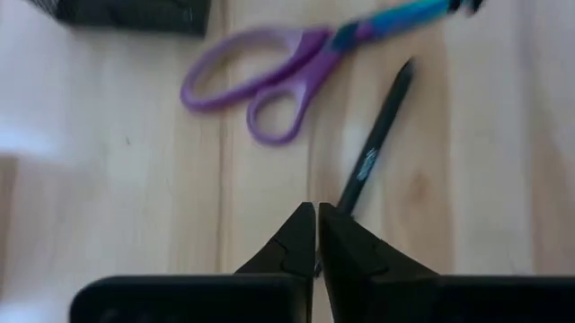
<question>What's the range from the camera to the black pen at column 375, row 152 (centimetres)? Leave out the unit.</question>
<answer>17.4</answer>
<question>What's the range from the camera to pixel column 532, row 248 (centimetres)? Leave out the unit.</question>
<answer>16.7</answer>
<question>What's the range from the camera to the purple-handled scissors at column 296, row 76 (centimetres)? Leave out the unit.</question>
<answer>17.5</answer>
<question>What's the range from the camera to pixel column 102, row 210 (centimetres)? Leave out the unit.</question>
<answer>18.7</answer>
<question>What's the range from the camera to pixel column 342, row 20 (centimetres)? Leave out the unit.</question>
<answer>18.5</answer>
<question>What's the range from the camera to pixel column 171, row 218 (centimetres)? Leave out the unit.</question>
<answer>18.4</answer>
